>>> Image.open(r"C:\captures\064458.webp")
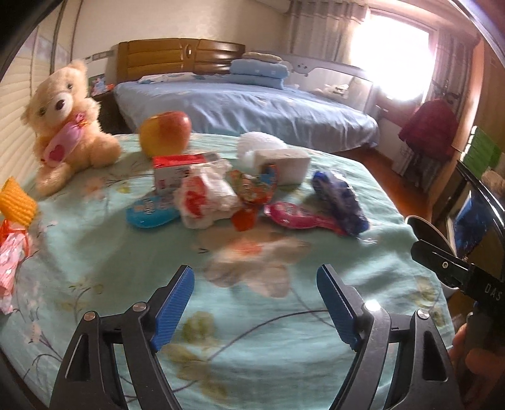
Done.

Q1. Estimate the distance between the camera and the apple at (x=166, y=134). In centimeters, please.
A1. around 25.5 centimetres

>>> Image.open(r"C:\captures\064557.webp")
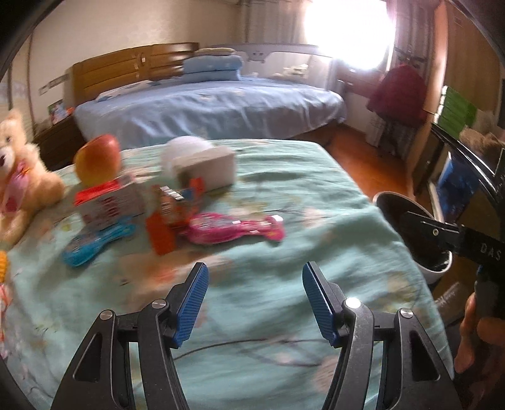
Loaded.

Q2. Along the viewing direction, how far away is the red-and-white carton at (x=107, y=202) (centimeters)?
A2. around 18.6 centimetres

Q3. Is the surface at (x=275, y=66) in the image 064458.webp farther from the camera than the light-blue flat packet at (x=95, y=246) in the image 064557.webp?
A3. yes

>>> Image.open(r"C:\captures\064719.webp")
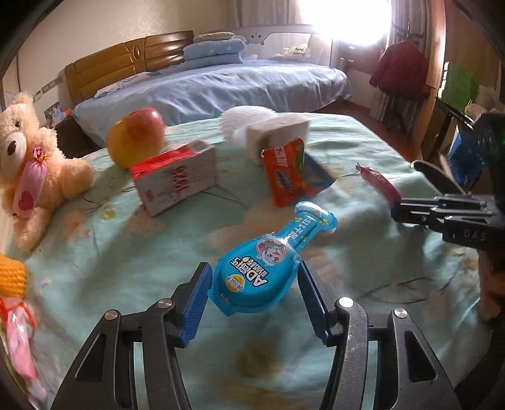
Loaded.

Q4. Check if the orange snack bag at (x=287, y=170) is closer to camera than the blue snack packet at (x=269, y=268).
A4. no

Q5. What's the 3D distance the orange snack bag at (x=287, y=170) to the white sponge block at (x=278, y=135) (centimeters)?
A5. around 5.7 centimetres

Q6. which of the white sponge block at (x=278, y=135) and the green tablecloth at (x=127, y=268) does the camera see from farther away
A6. the white sponge block

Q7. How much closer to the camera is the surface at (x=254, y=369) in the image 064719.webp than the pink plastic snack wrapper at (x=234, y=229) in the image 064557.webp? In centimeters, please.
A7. 10.6 centimetres

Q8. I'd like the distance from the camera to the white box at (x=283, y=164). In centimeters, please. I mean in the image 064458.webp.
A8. around 25.3 centimetres

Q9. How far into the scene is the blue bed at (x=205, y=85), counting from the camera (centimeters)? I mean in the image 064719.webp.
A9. around 41.1 centimetres

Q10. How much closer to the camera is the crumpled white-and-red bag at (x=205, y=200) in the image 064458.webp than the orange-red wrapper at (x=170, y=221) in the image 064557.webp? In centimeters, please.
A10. 2.7 centimetres

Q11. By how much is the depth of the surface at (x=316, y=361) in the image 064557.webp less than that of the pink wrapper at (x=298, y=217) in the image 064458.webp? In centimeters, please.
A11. 9.8 centimetres

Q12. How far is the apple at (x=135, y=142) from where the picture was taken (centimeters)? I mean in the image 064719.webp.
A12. around 20.1 centimetres

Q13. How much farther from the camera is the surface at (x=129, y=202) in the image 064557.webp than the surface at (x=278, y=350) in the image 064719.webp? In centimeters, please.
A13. 10.5 centimetres

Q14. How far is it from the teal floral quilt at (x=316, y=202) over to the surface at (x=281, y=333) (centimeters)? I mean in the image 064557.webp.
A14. around 17.7 centimetres

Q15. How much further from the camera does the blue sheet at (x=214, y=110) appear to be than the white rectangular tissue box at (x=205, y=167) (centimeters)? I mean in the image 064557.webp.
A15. around 28.4 centimetres

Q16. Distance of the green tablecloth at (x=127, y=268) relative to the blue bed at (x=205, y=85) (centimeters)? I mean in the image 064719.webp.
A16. around 47.3 centimetres

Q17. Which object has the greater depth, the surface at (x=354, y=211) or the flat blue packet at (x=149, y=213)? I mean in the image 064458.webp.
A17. the surface at (x=354, y=211)

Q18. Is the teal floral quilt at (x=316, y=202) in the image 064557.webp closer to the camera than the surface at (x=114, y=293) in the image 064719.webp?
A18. no

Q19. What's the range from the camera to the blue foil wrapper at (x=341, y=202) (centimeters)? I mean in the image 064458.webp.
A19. around 21.8 centimetres

